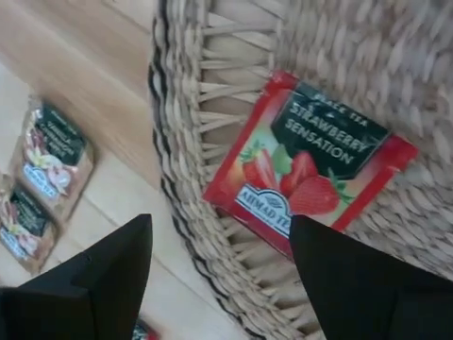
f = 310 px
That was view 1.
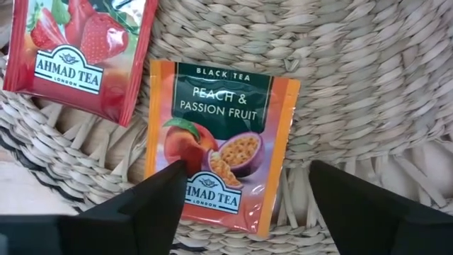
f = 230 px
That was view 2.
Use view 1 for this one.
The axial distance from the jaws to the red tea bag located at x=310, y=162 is 3.6 cm.
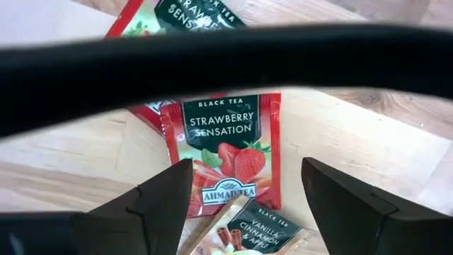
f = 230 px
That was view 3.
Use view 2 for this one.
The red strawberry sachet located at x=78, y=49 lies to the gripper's left.
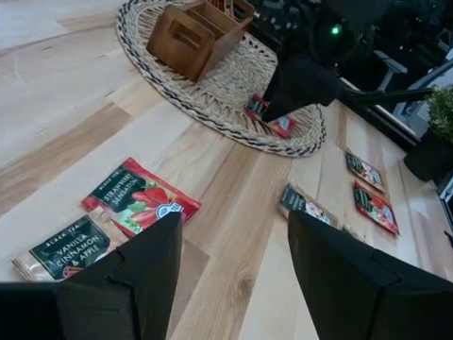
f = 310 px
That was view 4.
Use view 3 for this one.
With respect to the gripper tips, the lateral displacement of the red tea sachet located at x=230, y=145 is 0.9 cm left.
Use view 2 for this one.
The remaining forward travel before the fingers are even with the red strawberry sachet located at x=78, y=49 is 0.9 cm.
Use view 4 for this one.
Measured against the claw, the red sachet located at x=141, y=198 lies left.
